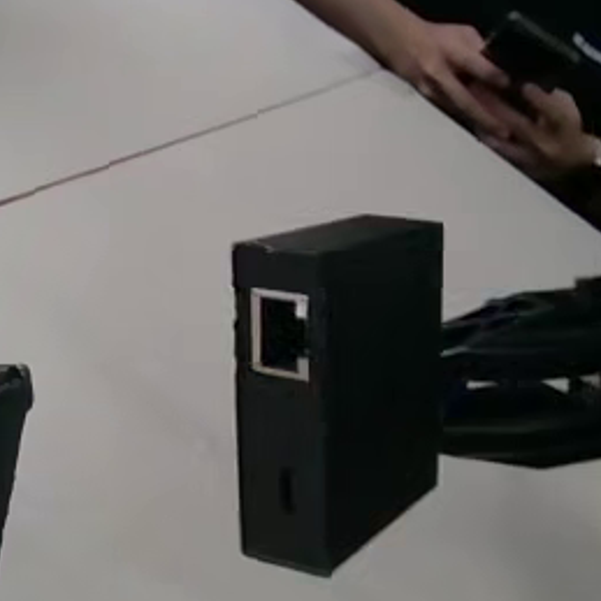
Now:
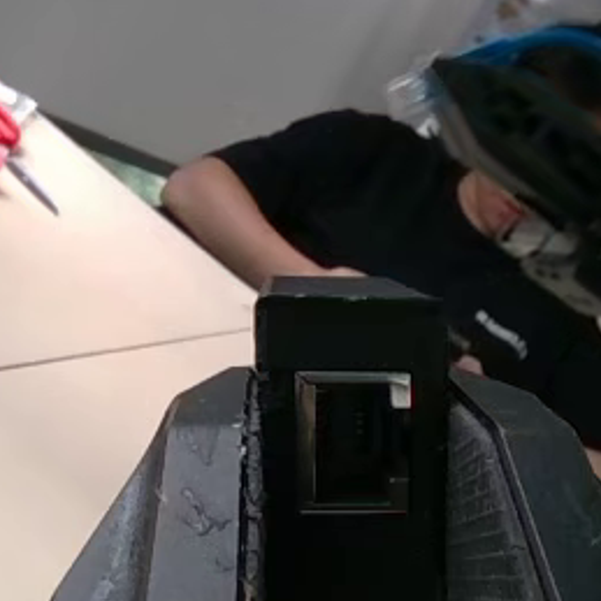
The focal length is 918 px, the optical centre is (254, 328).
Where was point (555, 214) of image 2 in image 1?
moved
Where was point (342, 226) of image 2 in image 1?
out of view
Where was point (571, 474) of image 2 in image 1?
on the gripper
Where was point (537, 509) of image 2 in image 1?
on the gripper
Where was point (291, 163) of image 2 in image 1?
out of view
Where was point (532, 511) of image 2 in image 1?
on the gripper
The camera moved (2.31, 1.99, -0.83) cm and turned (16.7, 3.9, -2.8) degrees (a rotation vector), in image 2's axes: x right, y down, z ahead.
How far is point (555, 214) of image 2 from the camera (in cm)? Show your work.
Same point in image 1: it moved, so can't triangulate
Depth ~ 28.7 cm
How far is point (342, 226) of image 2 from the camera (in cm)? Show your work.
Same point in image 1: out of view, so can't triangulate
Depth ~ 101.9 cm
